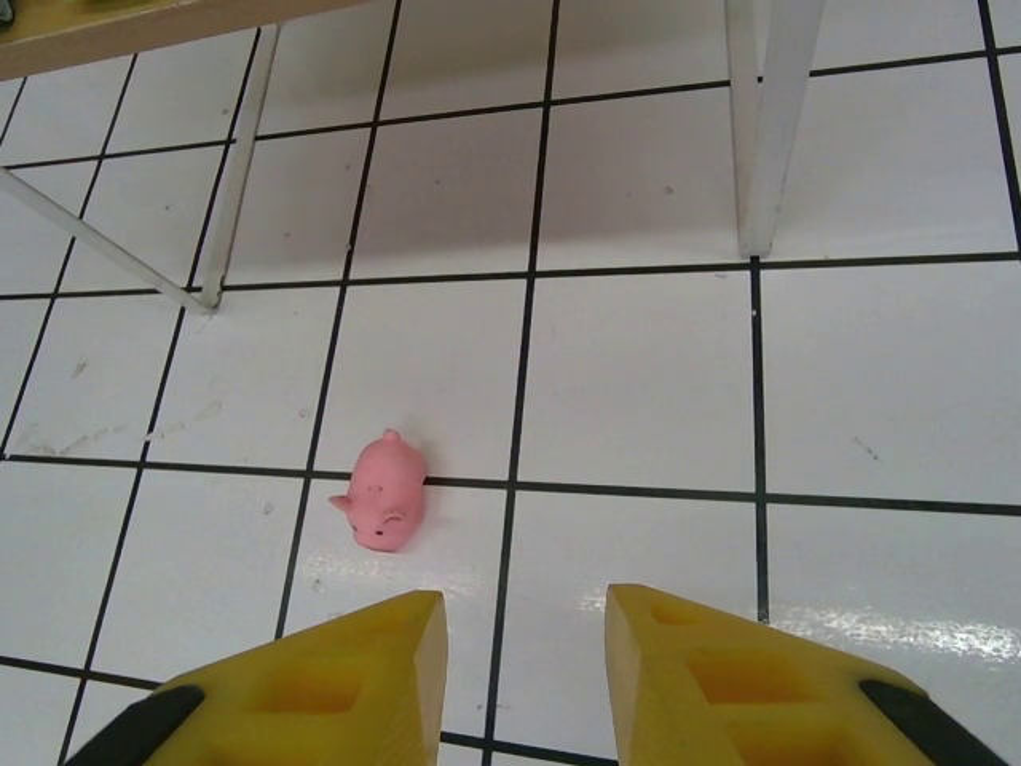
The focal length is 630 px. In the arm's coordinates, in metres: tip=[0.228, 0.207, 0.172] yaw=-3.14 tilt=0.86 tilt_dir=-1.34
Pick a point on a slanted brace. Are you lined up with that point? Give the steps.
Slanted brace: pixel (240, 177)
Spot straight below the gripper: (637, 627)
Offset right in the picture: about -0.208 m
Offset up in the picture: about 0.250 m
Picture right, in the arm's axes = (cos(yaw), sin(yaw)) = (cos(-3.14), sin(-3.14)) = (-1.000, -0.002)
Picture up, in the arm's axes = (-sin(yaw), cos(yaw)) = (0.002, -1.000)
Move = offset right * picture right + offset up * picture up = -0.208 * (-1.000, -0.002) + 0.250 * (0.002, -1.000) = (0.208, -0.250) m
Goal = tip + move = (0.228, 0.207) + (0.208, -0.250) = (0.436, -0.043) m
Distance to move = sqrt(0.208^2 + (-0.250)^2) = 0.325 m
Lined up (within 0.02 m)? 0.325 >= 0.02, so no
